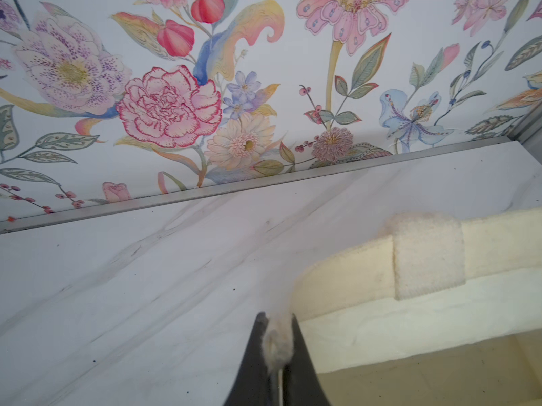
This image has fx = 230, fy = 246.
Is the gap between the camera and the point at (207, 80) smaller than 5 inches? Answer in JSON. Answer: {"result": false}
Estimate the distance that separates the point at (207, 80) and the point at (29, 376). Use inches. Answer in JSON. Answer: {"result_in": 18}
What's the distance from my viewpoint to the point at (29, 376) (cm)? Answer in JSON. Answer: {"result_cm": 33}
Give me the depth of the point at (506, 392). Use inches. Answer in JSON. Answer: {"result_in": 11}
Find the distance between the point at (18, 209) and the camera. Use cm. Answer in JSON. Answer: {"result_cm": 45}
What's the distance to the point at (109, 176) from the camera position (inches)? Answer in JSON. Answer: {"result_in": 17}
